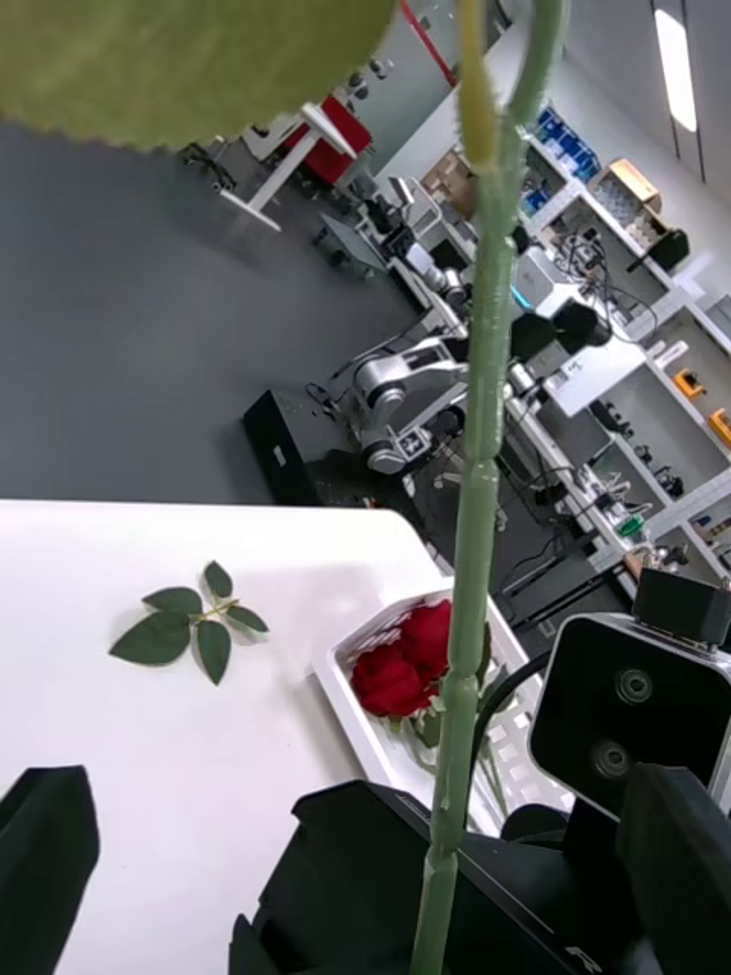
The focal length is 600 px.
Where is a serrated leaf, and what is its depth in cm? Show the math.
Location: (159, 637)
Endpoints: (150, 616), (150, 664)
Apparent span = 664 - 616 = 48 px
True span ≈ 3.9 cm
Depth = focal length * true span / apparent span = 600 * 3.9 / 48 = 48.8 cm
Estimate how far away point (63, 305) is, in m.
2.048
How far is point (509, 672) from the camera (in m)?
0.734
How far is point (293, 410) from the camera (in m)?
2.299
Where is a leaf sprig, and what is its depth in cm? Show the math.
Location: (174, 620)
Endpoints: (149, 594), (225, 666)
Apparent span = sqrt((225 - 149)^2 + (666 - 594)^2) = 105 px
True span ≈ 9.2 cm
Depth = focal length * true span / apparent span = 600 * 9.2 / 105 = 52.6 cm
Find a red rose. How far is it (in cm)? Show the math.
Location: (381, 681)
Endpoints: (364, 653), (411, 712)
Apparent span = sqrt((411 - 364)^2 + (712 - 653)^2) = 75 px
True span ≈ 8.0 cm
Depth = focal length * true span / apparent span = 600 * 8.0 / 75 = 64.0 cm
